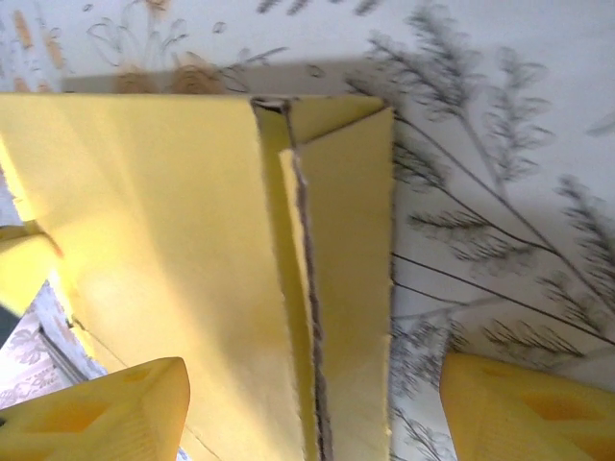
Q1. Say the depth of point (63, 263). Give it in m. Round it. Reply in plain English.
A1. Relative to the camera, point (63, 263) sits at a depth of 0.20 m.

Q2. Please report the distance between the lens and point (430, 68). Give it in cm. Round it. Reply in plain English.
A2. Point (430, 68) is at a depth of 7 cm.

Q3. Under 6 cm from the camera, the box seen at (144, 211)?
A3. No

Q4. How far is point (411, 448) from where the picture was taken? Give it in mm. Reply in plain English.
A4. Relative to the camera, point (411, 448) sits at a depth of 114 mm.

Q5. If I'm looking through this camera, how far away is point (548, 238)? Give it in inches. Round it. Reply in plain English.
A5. Looking through the camera, point (548, 238) is about 3 in away.

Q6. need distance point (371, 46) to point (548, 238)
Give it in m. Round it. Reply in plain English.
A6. As the crow flies, point (371, 46) to point (548, 238) is 0.05 m.

